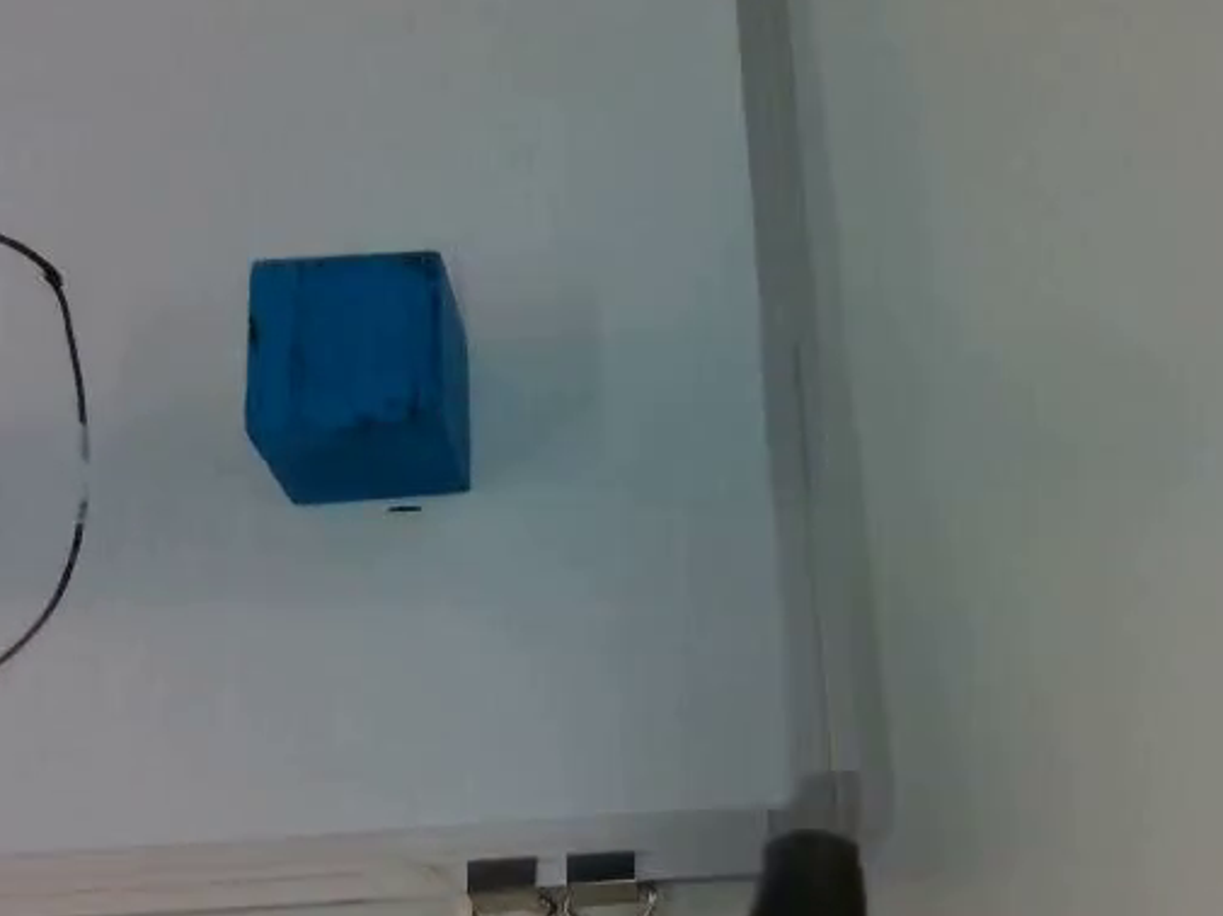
**The blue cube: how wide? No need to be exact.**
6 cm

